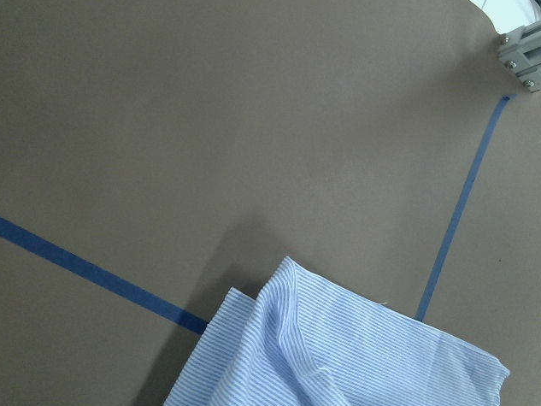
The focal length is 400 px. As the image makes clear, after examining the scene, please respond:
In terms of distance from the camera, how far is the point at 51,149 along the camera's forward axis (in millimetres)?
245

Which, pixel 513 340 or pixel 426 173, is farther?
pixel 513 340

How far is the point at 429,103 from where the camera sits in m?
0.38

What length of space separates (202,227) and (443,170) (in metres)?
0.24

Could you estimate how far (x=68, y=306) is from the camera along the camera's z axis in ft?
0.79

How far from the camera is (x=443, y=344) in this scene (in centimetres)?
35.7

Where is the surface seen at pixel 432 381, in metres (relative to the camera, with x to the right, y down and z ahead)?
(0.142, 0.157, 0.349)

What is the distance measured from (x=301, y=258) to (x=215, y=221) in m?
0.07

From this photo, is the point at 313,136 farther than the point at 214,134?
Yes

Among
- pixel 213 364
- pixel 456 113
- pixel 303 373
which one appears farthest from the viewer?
pixel 456 113

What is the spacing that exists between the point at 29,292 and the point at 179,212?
0.10 metres

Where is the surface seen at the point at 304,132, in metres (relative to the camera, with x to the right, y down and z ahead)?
(0.027, -0.057, 0.319)

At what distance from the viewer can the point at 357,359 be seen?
0.32 metres

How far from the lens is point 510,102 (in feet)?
1.39

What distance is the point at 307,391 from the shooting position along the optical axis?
0.28 metres

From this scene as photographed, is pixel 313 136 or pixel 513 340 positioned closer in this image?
pixel 313 136

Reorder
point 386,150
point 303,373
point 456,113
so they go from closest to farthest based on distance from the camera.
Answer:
point 303,373 < point 386,150 < point 456,113

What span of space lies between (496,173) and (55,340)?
413mm

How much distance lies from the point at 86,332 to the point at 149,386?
0.05 metres

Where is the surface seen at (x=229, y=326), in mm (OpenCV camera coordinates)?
(-28, 84, 272)

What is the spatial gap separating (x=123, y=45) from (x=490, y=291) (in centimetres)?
38.8

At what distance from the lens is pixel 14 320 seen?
231 mm

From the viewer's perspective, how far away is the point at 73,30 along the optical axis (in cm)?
25.6
